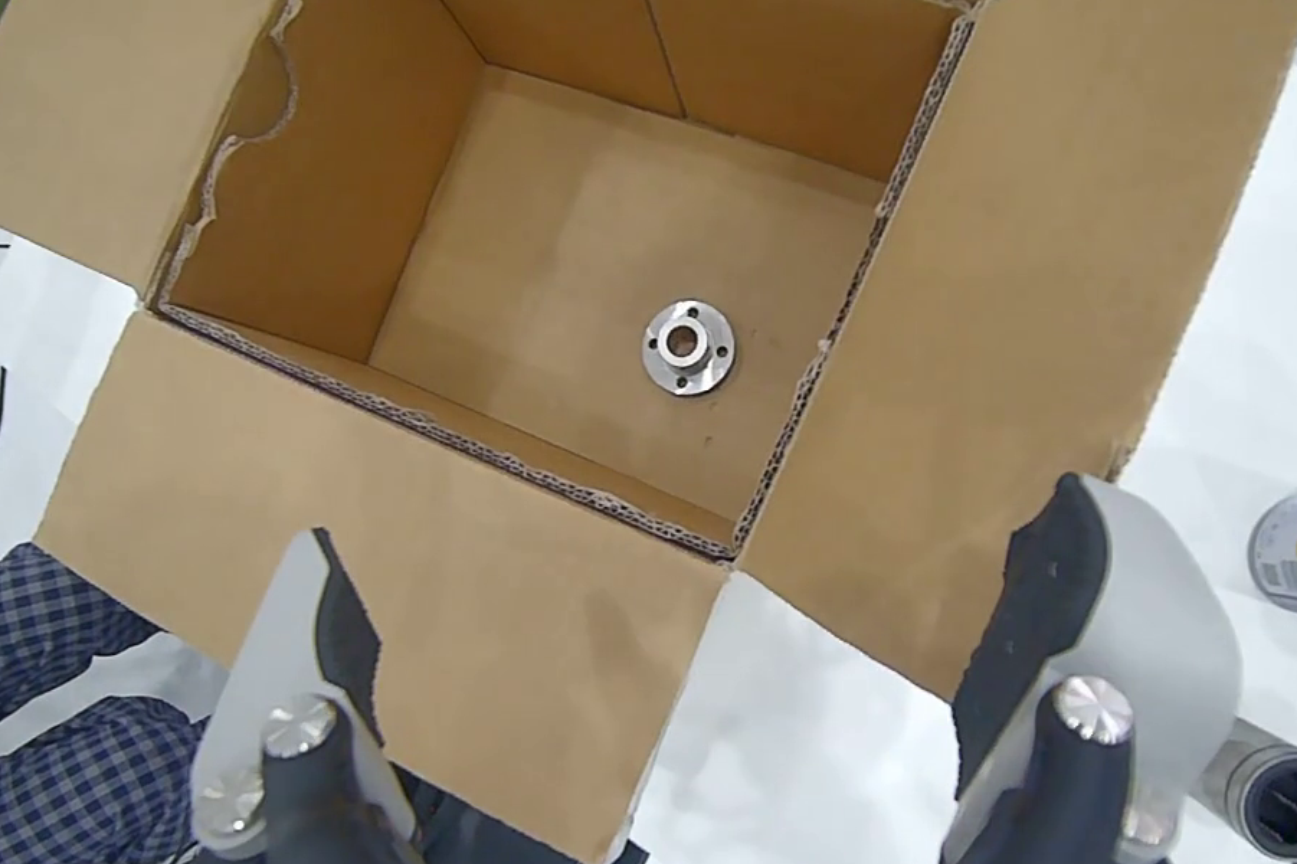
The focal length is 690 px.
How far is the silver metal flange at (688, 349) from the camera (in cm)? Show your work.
Physical size ≈ 5.7 cm
Endpoints: (688, 300), (688, 395)
Size in the image = 395 - 300 = 95 px
Distance from the camera = focal length · physical size / size in the image = 690 · 5.7 / 95 = 41.4 cm
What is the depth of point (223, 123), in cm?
30.6
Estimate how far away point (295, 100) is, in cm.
33.4
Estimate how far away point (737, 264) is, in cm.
41.5
